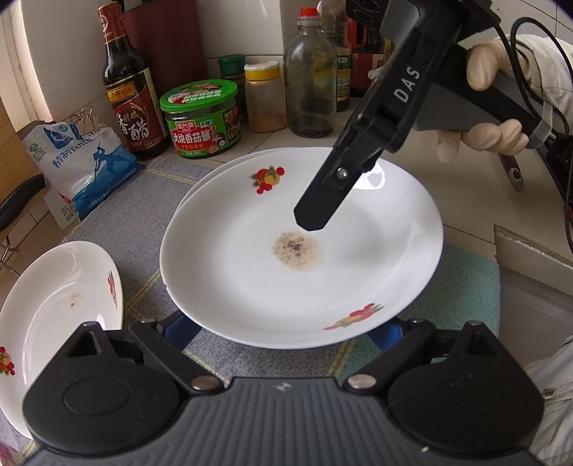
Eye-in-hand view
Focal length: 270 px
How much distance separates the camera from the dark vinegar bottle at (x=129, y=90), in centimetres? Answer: 26.3 centimetres.
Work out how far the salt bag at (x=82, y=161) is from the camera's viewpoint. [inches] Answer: About 10.2 inches.
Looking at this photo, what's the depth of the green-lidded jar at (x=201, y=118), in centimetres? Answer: Roughly 28.5 centimetres.
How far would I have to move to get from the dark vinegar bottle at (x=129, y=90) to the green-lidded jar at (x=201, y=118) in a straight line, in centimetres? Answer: Best guess: 11.2 centimetres.
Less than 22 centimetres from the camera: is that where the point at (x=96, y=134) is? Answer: no
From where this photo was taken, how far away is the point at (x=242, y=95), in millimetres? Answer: It's roughly 350 millimetres from the lens.
